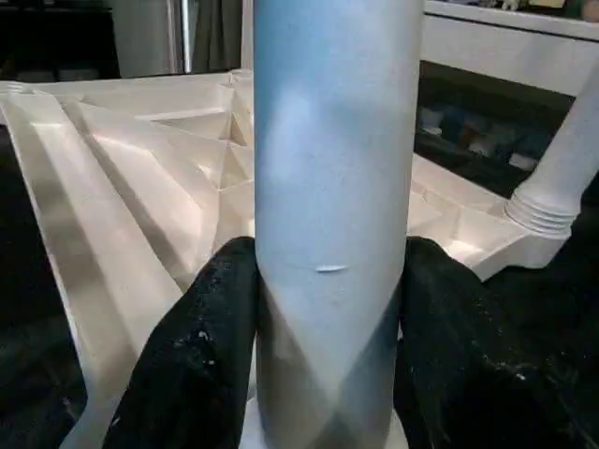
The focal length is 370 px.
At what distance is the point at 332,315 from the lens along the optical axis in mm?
85

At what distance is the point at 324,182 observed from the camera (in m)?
0.079

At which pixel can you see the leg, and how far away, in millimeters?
(331,188), 79 millimeters

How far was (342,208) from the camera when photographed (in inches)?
3.15

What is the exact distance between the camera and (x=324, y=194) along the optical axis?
80 mm

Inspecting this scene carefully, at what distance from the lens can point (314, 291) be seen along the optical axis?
8.4 cm

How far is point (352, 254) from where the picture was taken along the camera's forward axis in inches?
3.24

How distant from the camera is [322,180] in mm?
79
